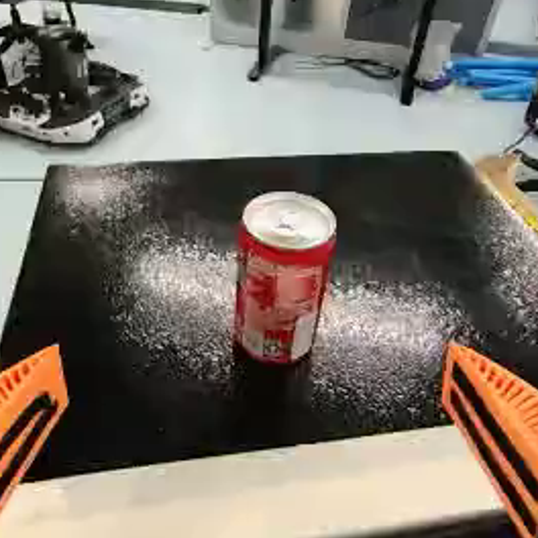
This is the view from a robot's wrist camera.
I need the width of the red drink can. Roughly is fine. About 2 in.
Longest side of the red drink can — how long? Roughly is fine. Best guess, 5 in.
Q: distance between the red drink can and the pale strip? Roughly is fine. roughly 5 in
